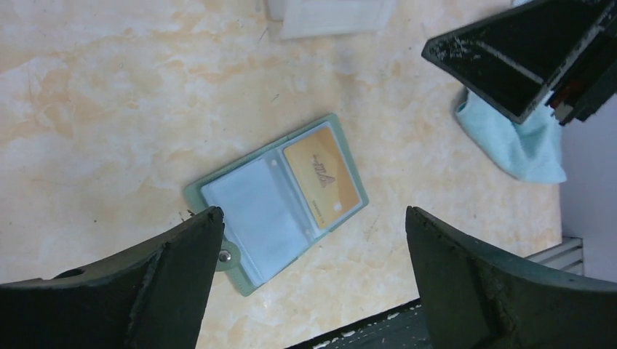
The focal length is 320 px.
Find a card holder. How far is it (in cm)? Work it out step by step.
Position in the image: (288, 193)
Opposite edges: (256, 151), (306, 249)
Size in pixels = sqrt((306 - 256)^2 + (249 - 151)^2) = 110 px
Actual size: about 9.9 cm
Distance from the camera = focal length * actual size / size in pixels = 320 * 9.9 / 110 = 28.8 cm
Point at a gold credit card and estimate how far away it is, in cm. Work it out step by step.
Position in the image: (313, 155)
Opposite edges: (305, 137), (342, 215)
Size in pixels = sqrt((342 - 305)^2 + (215 - 137)^2) = 86 px
Actual size: about 8.5 cm
Distance from the camera = focal length * actual size / size in pixels = 320 * 8.5 / 86 = 31.6 cm
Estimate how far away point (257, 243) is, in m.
0.26
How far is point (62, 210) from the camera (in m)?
0.20
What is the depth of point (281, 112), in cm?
28.9
